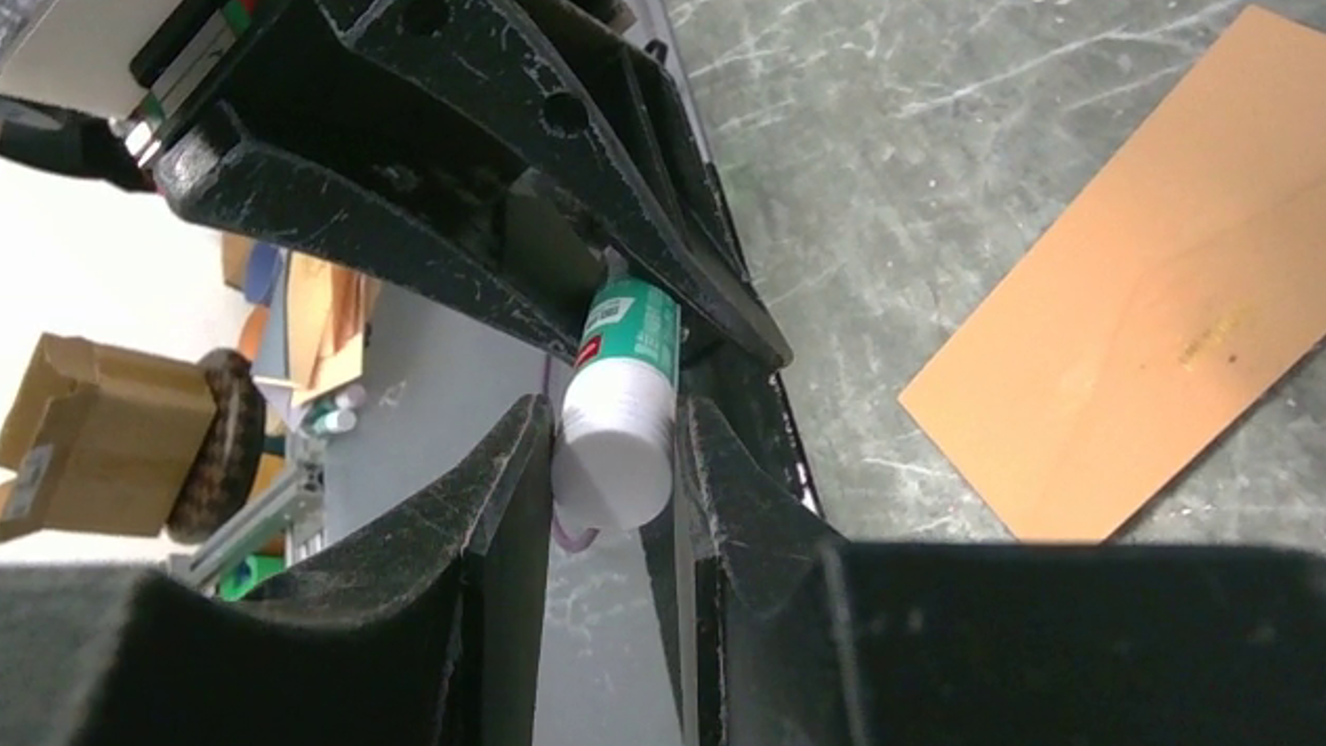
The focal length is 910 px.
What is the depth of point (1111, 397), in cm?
36.1
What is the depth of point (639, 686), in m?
0.50
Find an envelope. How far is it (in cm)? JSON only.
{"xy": [1308, 156], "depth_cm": 33.3}
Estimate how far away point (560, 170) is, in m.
0.17
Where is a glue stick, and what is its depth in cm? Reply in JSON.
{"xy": [610, 455], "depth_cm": 13.9}
